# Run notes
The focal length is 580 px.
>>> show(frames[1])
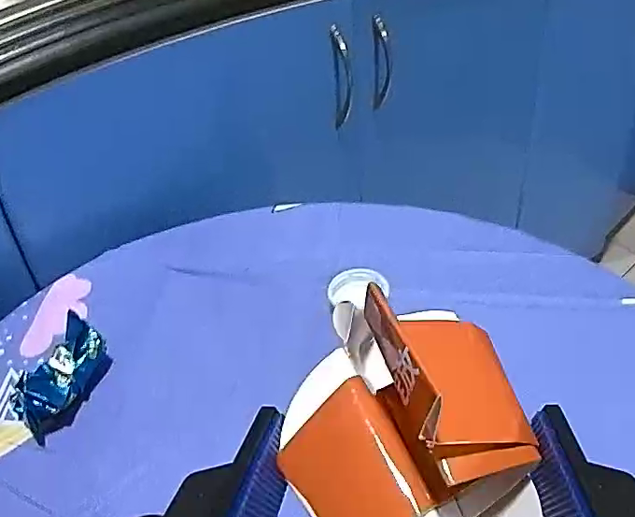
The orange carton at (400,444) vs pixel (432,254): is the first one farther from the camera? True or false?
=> false
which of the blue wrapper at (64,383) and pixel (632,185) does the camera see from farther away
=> pixel (632,185)
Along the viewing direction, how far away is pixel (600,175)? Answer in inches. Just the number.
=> 43.1
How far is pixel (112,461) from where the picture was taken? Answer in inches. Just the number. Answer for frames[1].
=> 11.8
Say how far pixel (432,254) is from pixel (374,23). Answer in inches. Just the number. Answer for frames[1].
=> 11.2
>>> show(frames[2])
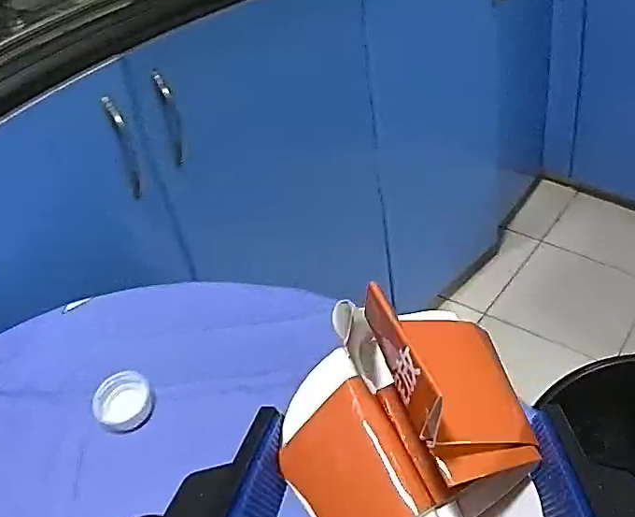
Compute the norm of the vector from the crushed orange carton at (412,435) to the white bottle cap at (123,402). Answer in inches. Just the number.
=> 11.5
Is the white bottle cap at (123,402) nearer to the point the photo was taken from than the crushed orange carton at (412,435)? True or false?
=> false
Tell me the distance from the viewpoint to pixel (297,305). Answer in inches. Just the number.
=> 16.1
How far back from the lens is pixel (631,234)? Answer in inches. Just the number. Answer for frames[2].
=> 51.5
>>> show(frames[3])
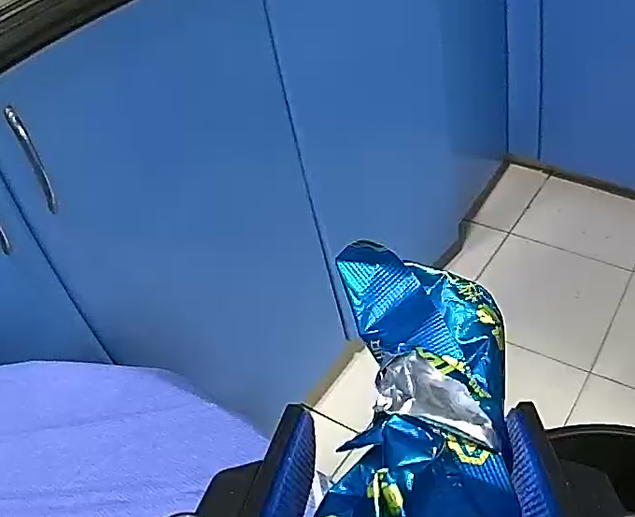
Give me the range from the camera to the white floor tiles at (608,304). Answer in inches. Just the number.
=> 40.8
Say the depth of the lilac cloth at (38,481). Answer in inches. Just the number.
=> 11.2
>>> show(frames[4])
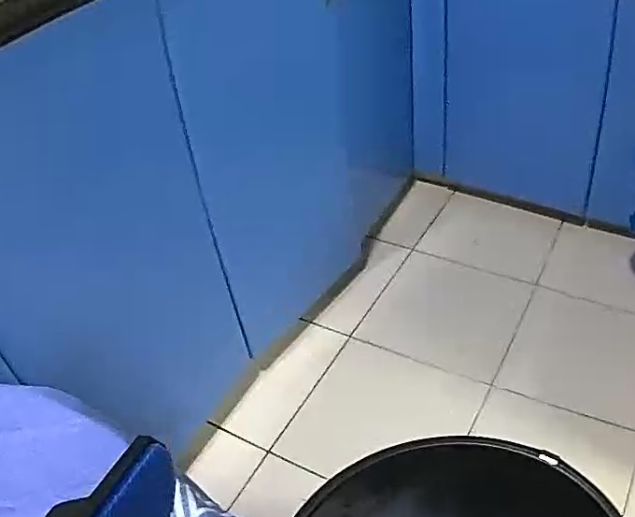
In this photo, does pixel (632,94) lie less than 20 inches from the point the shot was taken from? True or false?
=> false
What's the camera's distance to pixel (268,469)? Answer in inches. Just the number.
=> 36.5
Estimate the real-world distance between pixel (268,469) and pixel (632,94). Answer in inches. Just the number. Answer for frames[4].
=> 40.2
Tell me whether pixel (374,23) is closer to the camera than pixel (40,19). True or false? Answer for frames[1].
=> false
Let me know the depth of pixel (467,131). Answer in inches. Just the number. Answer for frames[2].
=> 41.6
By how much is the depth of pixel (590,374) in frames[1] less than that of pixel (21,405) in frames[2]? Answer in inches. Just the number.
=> 2.0
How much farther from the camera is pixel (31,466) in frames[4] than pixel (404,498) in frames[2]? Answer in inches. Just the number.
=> 7.9
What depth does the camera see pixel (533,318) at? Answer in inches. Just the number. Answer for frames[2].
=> 45.2
